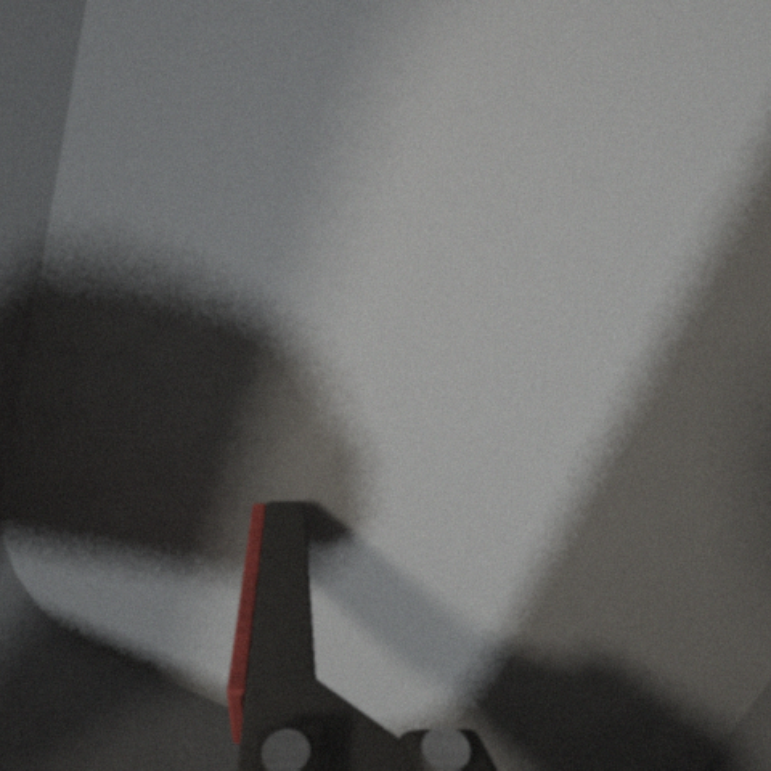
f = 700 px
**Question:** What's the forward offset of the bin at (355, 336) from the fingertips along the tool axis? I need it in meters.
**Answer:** 0.005 m

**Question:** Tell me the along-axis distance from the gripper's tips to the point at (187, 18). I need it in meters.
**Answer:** 0.017 m

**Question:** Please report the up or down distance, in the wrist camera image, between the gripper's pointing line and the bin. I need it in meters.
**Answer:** up by 0.029 m

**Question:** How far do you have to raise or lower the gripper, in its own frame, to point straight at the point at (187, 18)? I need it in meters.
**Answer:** up by 0.068 m

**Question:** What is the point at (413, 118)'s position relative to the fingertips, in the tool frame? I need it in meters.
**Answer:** right by 0.056 m, up by 0.057 m, forward by 0.009 m

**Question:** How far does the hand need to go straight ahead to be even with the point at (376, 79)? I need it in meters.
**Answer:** 0.011 m

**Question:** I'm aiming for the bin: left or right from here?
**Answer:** right

